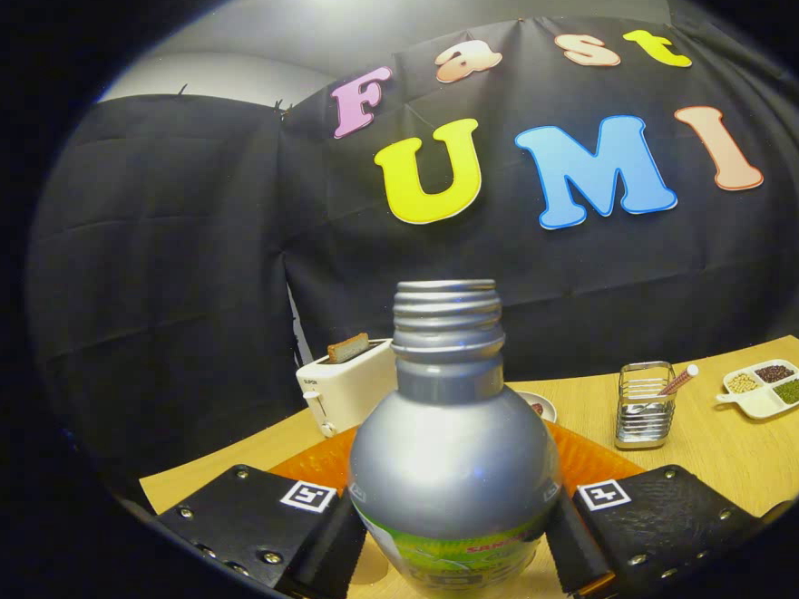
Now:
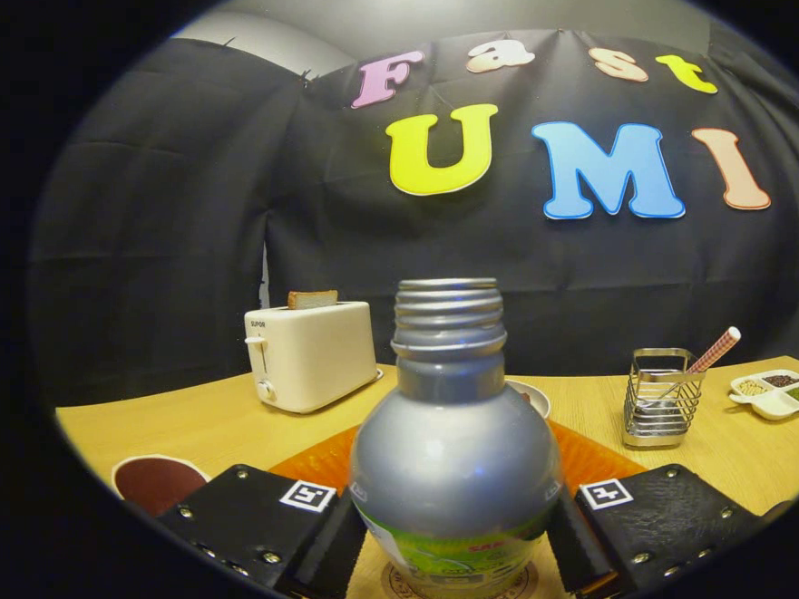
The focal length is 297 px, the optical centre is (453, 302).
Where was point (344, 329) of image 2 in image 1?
[377, 369]
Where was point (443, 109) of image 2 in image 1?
[424, 129]
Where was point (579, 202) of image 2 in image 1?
[572, 209]
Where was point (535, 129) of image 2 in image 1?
[518, 138]
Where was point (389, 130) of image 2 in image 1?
[377, 159]
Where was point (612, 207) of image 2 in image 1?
[605, 209]
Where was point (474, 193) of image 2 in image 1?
[472, 214]
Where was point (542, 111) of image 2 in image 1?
[521, 116]
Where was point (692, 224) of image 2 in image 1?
[686, 213]
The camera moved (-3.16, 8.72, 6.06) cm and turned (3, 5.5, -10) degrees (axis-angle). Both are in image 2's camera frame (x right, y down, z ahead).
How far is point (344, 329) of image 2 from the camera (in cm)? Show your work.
Same point in image 1: (377, 369)
Lens distortion: too large to triangulate
Depth ≈ 44.7 cm
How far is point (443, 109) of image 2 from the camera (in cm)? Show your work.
Same point in image 1: (424, 129)
Lens distortion: too large to triangulate
Depth ≈ 65.7 cm
